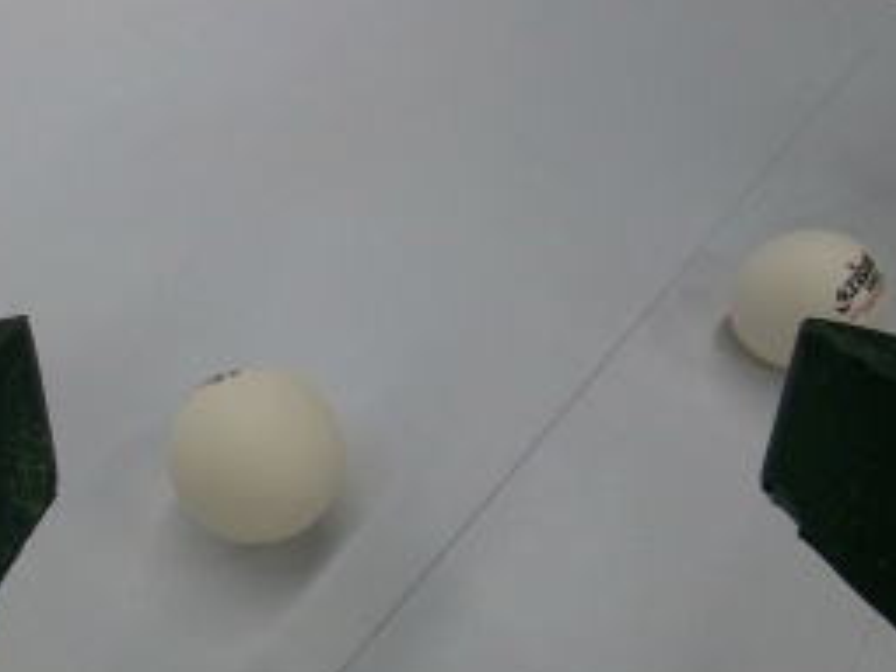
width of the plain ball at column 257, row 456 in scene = 3.8 cm.
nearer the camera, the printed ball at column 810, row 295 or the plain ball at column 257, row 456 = The plain ball.
